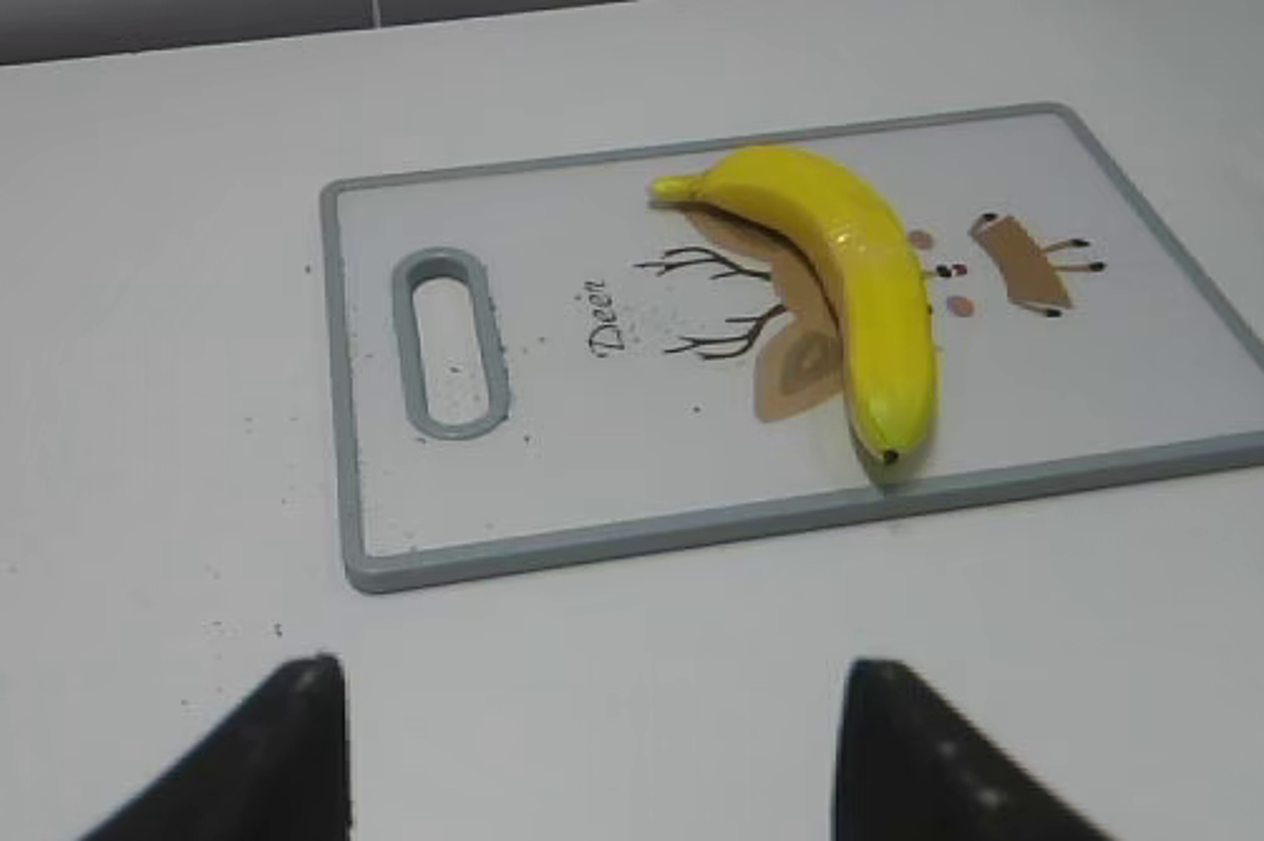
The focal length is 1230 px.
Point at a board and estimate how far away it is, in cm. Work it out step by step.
Position in the image: (640, 401)
Edge pixels: (332, 391), (1197, 265)
Apparent size = √((1197 − 332)² + (391 − 265)²) = 874 px
Physical size ≈ 36.3 cm
Depth = focal length × physical size / apparent size = 1230 × 36.3 / 874 = 51.1 cm
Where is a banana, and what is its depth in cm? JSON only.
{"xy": [791, 192], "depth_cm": 51.3}
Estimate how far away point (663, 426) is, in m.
0.466
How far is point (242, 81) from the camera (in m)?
0.626
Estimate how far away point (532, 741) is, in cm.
38.5
